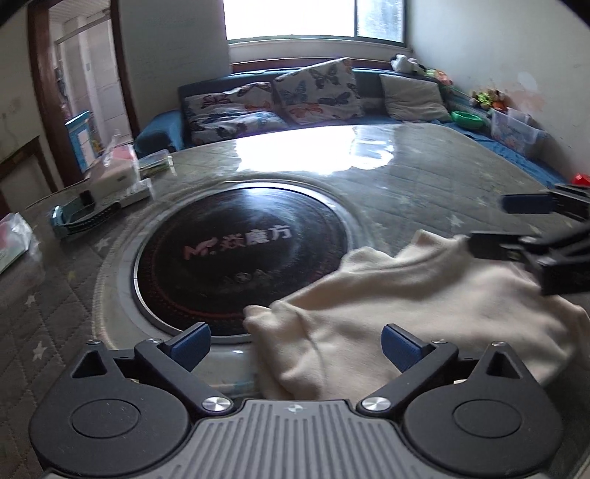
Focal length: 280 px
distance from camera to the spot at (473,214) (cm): 29.9
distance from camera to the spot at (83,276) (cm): 24.6
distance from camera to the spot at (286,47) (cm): 205.7
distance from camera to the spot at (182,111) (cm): 161.4
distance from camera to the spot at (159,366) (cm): 7.5
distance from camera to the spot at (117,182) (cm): 35.4
